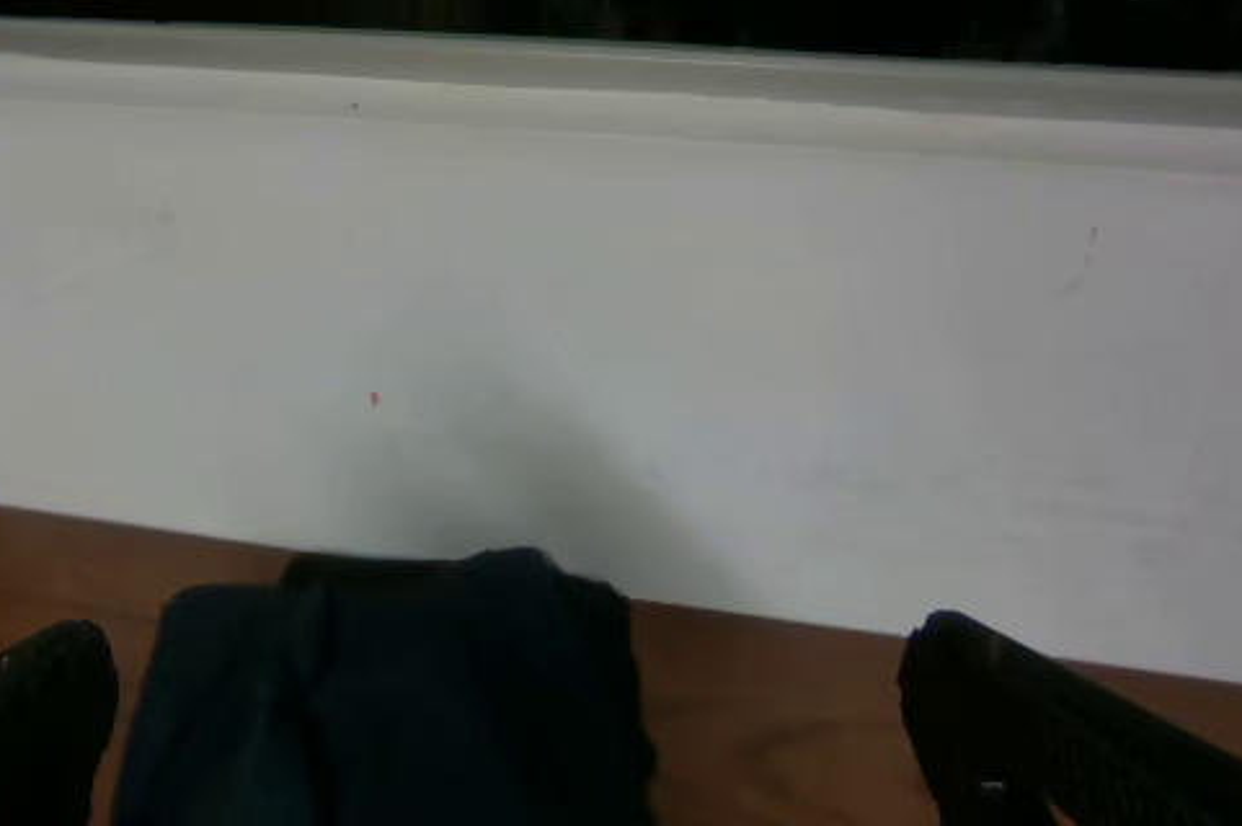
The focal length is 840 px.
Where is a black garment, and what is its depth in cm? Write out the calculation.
Pixel: (398, 695)
Opposite edges: (145, 687), (636, 687)
Size in pixels = 636 - 145 = 491 px
Physical size ≈ 28.2 cm
Distance = focal length * physical size / size in pixels = 840 * 28.2 / 491 = 48.2 cm
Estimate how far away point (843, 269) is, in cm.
41.1
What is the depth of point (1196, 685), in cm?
54.5
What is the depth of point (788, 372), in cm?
45.6
